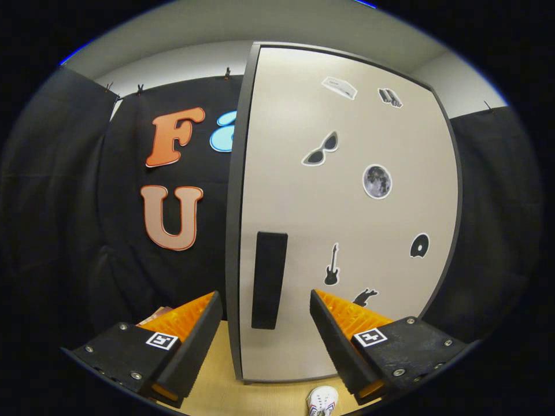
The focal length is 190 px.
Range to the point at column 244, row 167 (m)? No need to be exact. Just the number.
0.20
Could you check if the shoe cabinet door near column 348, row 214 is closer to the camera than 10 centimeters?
no
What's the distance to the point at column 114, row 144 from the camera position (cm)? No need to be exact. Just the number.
67
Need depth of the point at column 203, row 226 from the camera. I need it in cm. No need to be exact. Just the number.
69
